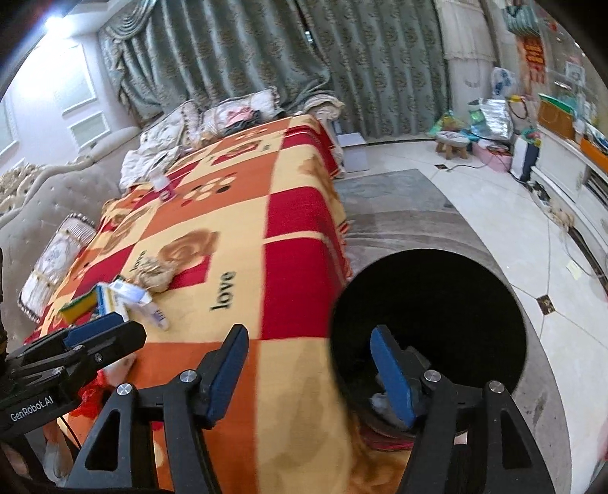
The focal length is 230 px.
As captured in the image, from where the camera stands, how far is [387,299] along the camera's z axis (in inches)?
10.19

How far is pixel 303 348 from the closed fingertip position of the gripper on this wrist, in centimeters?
6.3

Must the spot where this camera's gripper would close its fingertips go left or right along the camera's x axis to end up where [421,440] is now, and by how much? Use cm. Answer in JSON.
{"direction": "right", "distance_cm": 3.1}

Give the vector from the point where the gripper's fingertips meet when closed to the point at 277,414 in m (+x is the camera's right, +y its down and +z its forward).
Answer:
(-0.022, 0.071, 0.022)

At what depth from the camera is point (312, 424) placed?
0.143 metres

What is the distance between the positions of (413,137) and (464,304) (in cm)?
206.5

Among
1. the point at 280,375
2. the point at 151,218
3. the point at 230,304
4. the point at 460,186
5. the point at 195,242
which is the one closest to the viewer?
the point at 280,375

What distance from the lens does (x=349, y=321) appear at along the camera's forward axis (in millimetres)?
231

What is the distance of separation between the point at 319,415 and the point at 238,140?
0.947m

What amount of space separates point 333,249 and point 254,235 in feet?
0.353

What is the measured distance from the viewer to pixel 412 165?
132.6 centimetres

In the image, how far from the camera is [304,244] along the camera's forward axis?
272 millimetres

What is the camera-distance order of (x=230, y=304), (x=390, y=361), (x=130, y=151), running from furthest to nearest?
(x=130, y=151)
(x=230, y=304)
(x=390, y=361)

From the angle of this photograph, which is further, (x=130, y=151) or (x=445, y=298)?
(x=130, y=151)

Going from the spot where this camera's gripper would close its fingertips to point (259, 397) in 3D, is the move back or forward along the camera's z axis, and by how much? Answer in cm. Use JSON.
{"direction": "forward", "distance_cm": 3.4}

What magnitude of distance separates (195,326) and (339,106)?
1.280 metres

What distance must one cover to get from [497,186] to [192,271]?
1586 millimetres

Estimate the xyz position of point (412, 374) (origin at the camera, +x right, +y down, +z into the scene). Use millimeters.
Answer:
(41, 40, 77)

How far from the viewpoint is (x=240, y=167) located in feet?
1.761

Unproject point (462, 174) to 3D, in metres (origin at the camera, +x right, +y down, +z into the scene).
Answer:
(0.991, -0.605, 1.150)

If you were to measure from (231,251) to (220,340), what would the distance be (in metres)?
0.131

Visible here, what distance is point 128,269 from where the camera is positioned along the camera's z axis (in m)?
0.362

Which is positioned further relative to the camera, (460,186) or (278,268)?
(460,186)

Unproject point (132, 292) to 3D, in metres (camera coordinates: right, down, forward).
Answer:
(-0.208, 0.026, 0.224)

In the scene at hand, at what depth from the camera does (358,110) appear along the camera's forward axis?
5.313 ft

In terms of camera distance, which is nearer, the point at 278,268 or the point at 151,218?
the point at 278,268

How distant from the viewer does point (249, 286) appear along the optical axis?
24.8 centimetres
